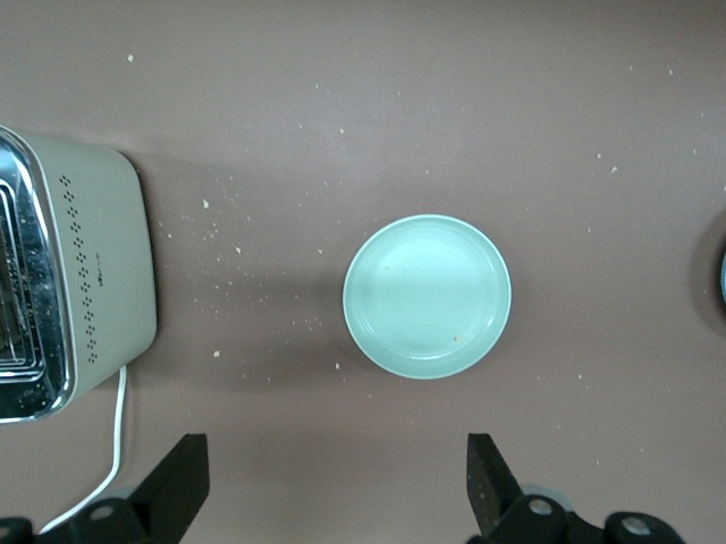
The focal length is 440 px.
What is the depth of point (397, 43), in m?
0.488
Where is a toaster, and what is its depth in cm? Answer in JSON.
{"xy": [76, 271], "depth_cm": 37.2}
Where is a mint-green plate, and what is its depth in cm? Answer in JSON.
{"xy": [427, 291], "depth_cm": 53.4}
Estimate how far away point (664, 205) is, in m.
0.524
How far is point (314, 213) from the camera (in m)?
0.520
